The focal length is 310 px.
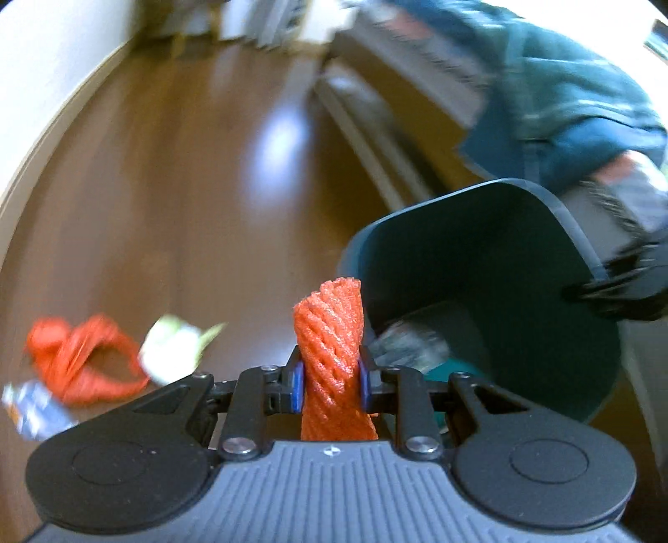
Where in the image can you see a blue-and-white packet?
[36, 405]

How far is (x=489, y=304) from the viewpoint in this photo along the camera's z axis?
1.242ft

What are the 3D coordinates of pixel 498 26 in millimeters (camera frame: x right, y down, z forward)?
(272, -421, 362)

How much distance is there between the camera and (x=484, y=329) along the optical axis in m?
0.40

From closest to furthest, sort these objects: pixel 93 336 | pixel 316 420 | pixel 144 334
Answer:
pixel 316 420 < pixel 93 336 < pixel 144 334

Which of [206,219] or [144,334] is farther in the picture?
[206,219]

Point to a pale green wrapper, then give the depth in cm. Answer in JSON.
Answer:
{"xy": [175, 347], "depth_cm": 36.2}

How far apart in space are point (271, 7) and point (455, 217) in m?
1.59

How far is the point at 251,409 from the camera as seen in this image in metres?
0.07

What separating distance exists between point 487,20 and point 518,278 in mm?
465

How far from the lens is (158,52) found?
917mm

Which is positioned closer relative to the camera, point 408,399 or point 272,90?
point 408,399

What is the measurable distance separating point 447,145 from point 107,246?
664 millimetres

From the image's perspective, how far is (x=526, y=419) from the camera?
0.06 metres

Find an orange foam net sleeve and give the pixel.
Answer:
(332,334)

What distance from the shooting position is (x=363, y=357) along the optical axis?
0.398ft

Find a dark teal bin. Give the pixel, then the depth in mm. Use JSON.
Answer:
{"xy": [480, 267], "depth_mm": 368}

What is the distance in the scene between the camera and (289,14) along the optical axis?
116.9cm

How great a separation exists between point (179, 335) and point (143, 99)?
0.75m

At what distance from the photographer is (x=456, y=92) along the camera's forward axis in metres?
0.56

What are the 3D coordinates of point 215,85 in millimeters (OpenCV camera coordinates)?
(-419, -623, 856)

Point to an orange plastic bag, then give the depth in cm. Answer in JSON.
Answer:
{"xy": [79, 359], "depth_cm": 27.4}
